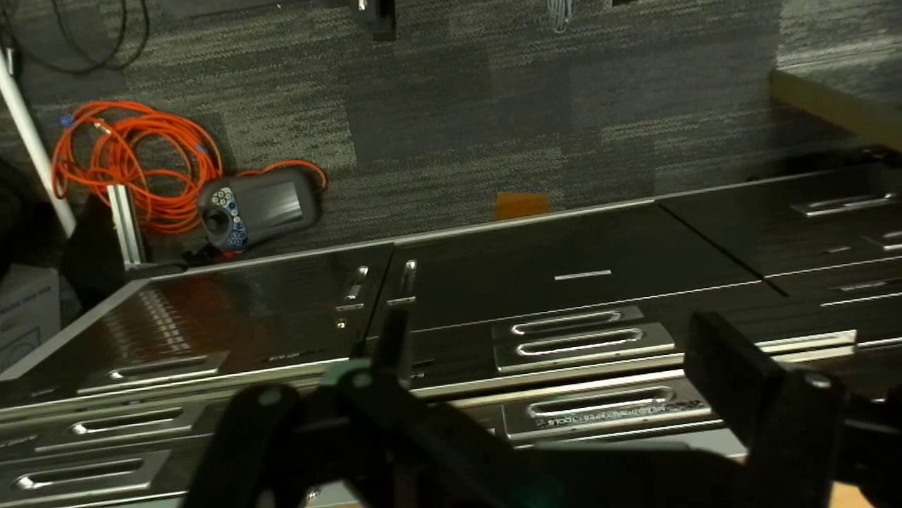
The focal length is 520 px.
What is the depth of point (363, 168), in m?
1.275
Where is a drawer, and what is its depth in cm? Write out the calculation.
Pixel: (615, 255)
Opposite edges: (383, 289), (706, 241)
Size in the image = sqrt((706 - 383)^2 + (289 - 241)^2) = 327 px
Actual size ≈ 56.9 cm
Distance from the camera = focal length * actual size / size in the image = 520 * 56.9 / 327 = 90.5 cm
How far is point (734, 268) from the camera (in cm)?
78.2
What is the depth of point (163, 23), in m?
1.154
